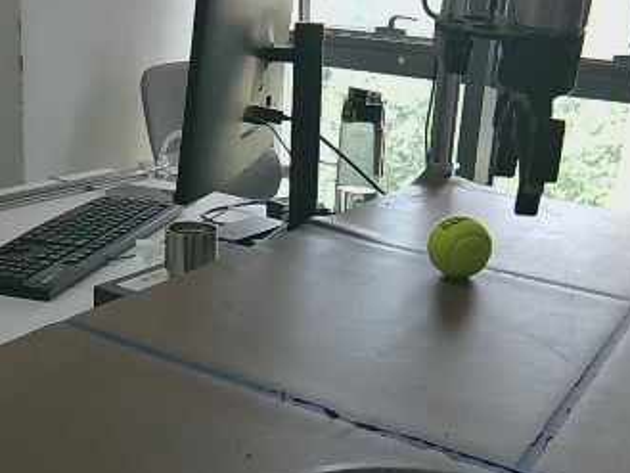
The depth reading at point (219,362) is 699 mm.
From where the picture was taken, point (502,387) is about 687 mm away.
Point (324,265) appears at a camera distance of 952 mm.
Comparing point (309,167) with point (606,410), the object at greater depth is point (309,167).
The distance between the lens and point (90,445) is 566 mm.
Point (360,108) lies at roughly 1379 mm from the camera.
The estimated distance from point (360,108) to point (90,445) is 903 mm.
